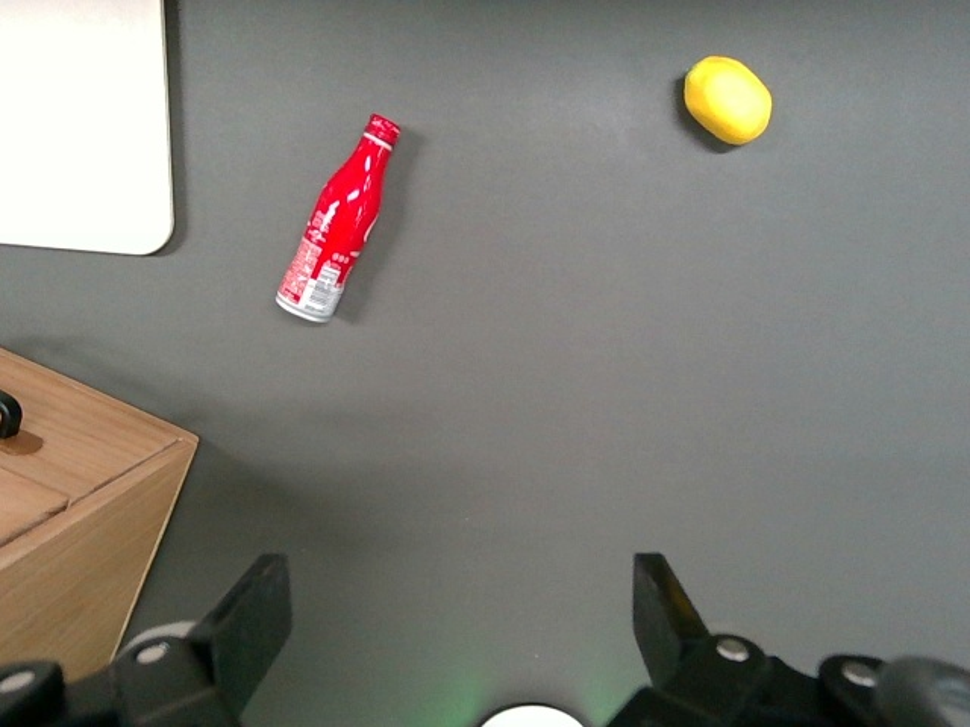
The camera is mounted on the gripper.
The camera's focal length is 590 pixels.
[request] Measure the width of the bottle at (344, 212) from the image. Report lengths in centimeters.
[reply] It measures about 5.1 centimeters.
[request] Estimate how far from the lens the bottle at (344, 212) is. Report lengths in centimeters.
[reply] Roughly 50.4 centimeters from the viewpoint.
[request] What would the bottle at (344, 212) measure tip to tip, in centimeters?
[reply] It measures roughly 19.0 centimeters.
